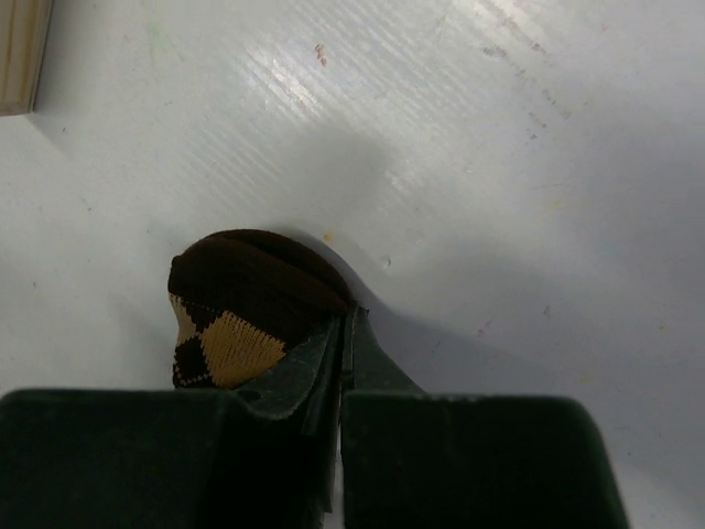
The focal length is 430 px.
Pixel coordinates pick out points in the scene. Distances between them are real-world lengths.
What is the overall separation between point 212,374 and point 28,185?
0.131m

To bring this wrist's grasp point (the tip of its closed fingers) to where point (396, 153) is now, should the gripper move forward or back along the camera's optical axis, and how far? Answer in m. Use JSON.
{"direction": "back", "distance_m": 0.025}

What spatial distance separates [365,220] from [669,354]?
0.299 ft

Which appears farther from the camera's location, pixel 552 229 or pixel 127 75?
pixel 127 75

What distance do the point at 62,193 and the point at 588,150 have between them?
20.8 cm

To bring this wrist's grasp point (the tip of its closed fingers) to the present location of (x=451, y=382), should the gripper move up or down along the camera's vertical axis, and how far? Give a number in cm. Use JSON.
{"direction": "down", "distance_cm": 2.2}

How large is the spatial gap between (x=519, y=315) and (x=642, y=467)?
0.059 meters

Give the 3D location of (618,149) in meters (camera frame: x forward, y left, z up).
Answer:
(0.102, -0.061, 0.027)

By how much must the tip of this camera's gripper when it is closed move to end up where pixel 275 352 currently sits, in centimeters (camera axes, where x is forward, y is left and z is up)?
(0.2, 2.5, -1.3)

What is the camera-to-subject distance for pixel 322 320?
135 millimetres

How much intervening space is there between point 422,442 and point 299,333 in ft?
0.390

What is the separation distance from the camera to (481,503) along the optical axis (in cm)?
2.9

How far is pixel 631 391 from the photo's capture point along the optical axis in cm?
12.1

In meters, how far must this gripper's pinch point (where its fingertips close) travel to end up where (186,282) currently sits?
0.060

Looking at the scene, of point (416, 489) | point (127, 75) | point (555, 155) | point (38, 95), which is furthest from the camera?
point (38, 95)

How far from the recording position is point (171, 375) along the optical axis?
0.206 metres

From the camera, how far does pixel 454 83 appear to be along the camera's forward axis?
0.111 m

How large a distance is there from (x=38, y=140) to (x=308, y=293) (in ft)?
0.476

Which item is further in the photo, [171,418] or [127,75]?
[127,75]

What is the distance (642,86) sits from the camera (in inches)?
3.77

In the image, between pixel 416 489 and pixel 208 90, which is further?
pixel 208 90

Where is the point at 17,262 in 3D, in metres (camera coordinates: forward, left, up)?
(0.227, 0.183, 0.000)

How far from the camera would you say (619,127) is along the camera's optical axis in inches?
3.94

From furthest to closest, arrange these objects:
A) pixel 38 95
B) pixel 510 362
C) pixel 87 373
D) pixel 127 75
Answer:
pixel 87 373
pixel 38 95
pixel 127 75
pixel 510 362

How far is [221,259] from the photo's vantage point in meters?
0.150

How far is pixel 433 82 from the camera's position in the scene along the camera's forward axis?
0.113 m

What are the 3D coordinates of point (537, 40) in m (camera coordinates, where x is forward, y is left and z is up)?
(0.101, -0.041, 0.052)
